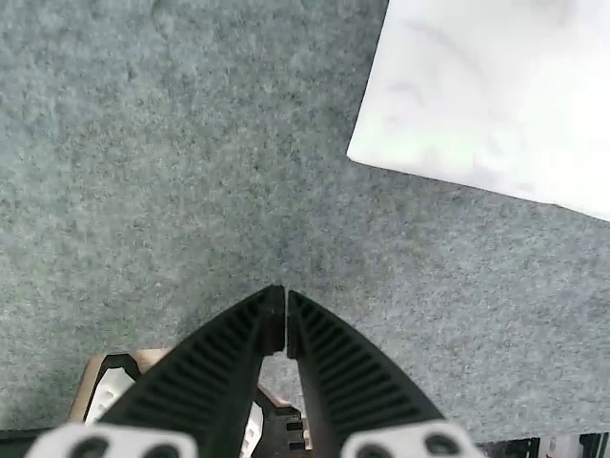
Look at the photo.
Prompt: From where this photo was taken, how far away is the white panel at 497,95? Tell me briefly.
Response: 192 mm or so.

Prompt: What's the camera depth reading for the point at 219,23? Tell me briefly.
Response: 192 mm.

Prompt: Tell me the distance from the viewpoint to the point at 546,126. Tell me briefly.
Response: 200 mm, roughly.

